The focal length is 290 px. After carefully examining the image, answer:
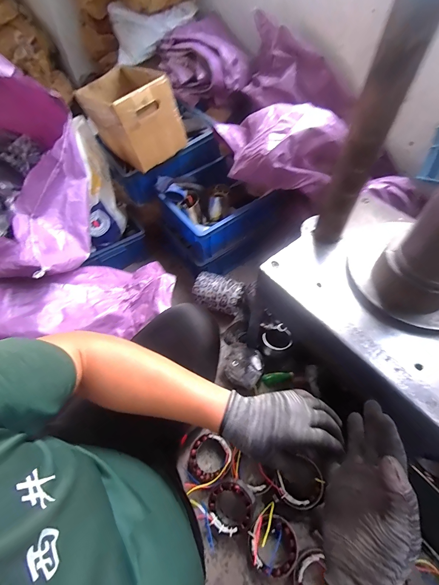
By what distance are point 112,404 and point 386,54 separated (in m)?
0.61

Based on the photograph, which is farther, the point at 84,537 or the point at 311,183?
the point at 311,183

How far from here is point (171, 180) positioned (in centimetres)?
98.2

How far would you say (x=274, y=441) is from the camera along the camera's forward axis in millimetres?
387

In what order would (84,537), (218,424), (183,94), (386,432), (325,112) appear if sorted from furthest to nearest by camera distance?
1. (183,94)
2. (325,112)
3. (218,424)
4. (386,432)
5. (84,537)

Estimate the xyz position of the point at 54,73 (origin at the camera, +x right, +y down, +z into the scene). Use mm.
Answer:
(-878, -1165, 1533)

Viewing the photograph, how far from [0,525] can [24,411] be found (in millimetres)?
90

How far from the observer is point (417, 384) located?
485mm

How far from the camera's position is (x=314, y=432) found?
385mm

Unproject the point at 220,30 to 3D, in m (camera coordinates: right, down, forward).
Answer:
(0.004, -1.080, 1.188)

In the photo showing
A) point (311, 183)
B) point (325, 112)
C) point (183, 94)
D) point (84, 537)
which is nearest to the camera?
point (84, 537)

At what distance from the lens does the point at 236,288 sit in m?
0.98

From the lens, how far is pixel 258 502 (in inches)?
28.95

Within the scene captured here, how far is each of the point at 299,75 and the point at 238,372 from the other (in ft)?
3.52

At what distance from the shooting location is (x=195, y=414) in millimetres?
420

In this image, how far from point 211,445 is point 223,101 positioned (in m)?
1.25

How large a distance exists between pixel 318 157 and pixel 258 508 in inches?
37.66

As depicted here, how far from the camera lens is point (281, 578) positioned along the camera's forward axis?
2.184ft

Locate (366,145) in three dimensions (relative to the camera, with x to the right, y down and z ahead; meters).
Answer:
(0.241, -0.240, 0.471)

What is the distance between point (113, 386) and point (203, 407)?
0.430 ft

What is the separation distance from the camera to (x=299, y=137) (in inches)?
29.80

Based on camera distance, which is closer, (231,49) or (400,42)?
(400,42)

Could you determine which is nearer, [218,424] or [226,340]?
[218,424]
